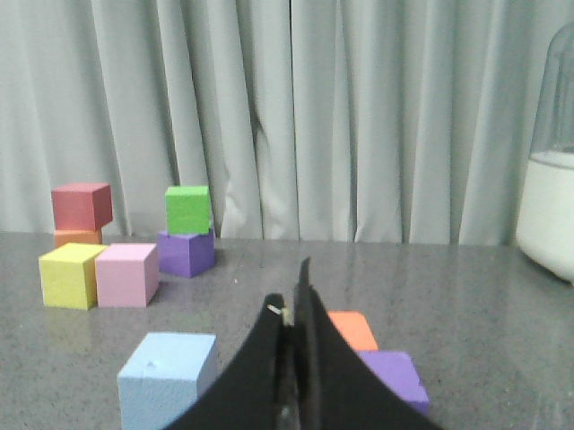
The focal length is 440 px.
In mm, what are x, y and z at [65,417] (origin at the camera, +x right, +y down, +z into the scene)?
(-179, 176, 366)

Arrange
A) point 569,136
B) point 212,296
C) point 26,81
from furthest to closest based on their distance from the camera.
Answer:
point 26,81, point 569,136, point 212,296

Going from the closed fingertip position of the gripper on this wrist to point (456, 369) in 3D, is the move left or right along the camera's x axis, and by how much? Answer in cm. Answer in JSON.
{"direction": "right", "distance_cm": 16.5}

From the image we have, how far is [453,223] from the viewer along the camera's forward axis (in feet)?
2.68

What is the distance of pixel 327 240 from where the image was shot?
0.83m

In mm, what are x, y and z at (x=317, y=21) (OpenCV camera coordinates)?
(55, -300, 725)

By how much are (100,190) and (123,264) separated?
17.0 cm

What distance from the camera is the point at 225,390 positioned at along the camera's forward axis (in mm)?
72

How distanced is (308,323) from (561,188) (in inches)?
25.43

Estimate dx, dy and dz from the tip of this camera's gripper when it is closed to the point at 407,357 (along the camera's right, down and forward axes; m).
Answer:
(0.094, 0.089, 0.234)

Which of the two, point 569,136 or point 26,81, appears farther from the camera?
point 26,81

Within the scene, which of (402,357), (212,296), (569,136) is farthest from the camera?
(569,136)

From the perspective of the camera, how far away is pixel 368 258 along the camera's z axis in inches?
29.05

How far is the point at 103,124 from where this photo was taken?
814 mm

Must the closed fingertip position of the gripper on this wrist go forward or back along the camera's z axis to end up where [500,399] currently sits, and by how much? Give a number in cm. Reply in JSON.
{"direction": "forward", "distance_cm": 27.7}

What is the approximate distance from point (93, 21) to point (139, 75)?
125mm

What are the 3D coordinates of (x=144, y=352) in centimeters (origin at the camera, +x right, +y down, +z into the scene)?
(-11.1, 11.8, 35.5)

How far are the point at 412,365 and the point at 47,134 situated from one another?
2.463 feet

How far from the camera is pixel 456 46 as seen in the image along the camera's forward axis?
2.436ft

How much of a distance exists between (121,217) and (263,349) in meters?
0.82

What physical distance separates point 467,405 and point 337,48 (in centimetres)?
57.0

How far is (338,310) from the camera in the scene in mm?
553

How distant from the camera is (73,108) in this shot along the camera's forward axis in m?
0.80

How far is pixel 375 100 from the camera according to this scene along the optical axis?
746 mm

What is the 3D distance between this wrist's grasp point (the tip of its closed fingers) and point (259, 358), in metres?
0.04

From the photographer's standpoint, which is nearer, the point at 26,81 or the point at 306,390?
the point at 306,390

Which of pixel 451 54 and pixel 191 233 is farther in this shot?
pixel 451 54
